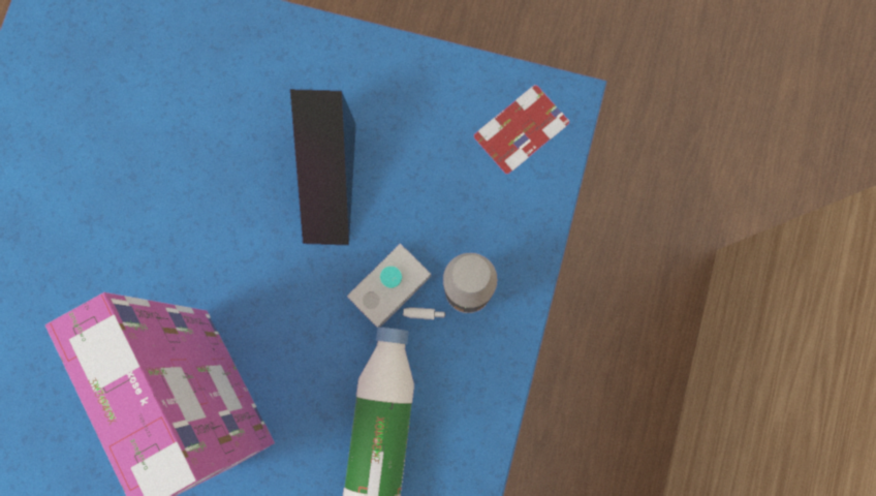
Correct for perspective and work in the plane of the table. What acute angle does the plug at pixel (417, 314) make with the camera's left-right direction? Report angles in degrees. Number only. 4
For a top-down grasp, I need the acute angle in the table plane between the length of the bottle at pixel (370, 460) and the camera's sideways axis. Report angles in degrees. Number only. 83
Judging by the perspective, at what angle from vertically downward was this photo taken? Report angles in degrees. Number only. 8
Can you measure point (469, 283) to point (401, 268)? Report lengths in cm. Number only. 15
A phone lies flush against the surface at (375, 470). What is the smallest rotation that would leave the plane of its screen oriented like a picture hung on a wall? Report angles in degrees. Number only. 84
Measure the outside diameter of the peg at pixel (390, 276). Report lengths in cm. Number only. 2
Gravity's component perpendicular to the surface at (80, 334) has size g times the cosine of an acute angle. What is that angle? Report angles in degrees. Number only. 0
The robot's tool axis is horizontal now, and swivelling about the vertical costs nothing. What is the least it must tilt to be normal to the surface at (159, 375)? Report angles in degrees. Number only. 0
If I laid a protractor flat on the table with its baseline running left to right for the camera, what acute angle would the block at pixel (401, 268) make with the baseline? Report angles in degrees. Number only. 45
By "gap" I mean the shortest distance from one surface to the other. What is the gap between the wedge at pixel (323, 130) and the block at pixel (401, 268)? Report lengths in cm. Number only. 4
